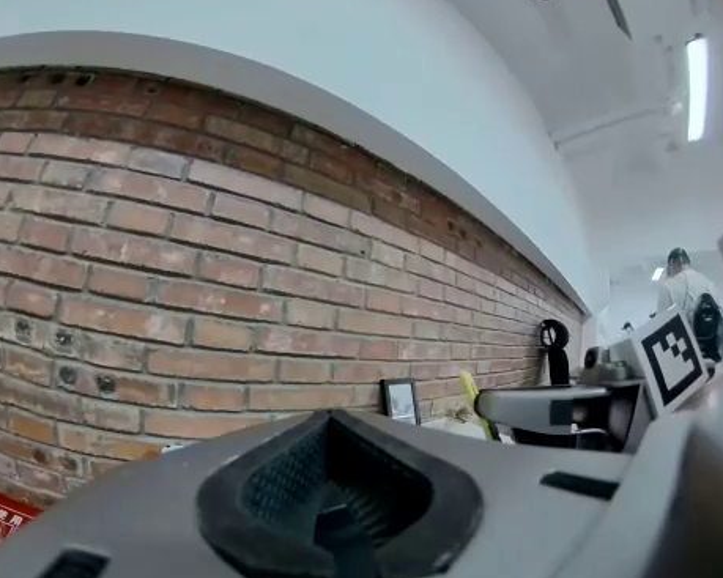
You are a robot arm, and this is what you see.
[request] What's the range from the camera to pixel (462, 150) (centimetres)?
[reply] 61.3 centimetres
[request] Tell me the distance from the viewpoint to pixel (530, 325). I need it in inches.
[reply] 46.6 inches
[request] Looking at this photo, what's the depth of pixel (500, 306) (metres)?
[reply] 0.960 metres
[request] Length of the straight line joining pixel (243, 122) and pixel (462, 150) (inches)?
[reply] 22.8 inches
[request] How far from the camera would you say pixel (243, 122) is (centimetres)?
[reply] 40.3 centimetres
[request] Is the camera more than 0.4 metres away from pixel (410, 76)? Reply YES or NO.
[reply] YES
